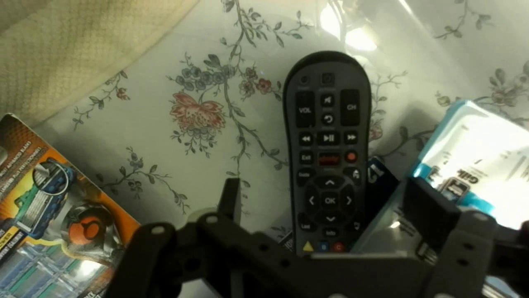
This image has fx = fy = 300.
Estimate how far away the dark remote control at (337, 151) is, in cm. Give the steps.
Actual size: about 4.7 cm
Edges: (288, 155), (367, 149)
Size in the image = sqrt((367 - 288)^2 + (155 - 149)^2) = 79 px
Depth = focal length * actual size / size in the image = 300 * 4.7 / 79 = 17.8 cm
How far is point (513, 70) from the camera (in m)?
0.19
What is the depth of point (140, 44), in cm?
20.2
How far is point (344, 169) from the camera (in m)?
0.19
